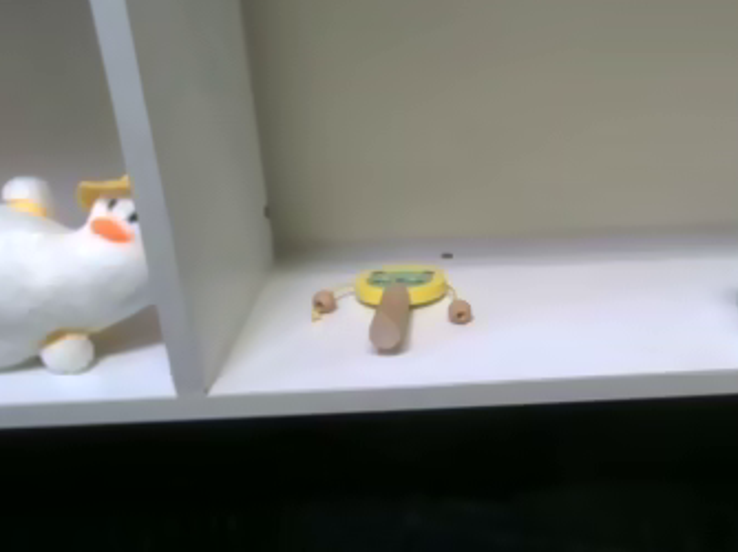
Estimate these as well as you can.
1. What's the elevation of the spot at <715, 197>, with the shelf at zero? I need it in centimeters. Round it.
It's 2 cm up.
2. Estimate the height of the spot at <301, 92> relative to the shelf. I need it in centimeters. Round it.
It's 10 cm up.
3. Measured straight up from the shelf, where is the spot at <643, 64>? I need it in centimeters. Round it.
Its height is 11 cm.
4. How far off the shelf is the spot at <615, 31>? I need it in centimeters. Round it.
It's 12 cm up.
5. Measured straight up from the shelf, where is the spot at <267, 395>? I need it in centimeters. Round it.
It's 0 cm up.
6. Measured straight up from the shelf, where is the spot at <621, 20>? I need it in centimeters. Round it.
It's 13 cm up.
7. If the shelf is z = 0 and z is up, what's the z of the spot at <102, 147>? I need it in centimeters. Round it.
Its height is 8 cm.
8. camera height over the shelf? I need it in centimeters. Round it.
The camera is at 16 cm.
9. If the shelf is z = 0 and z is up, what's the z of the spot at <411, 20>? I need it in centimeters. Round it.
Its height is 14 cm.
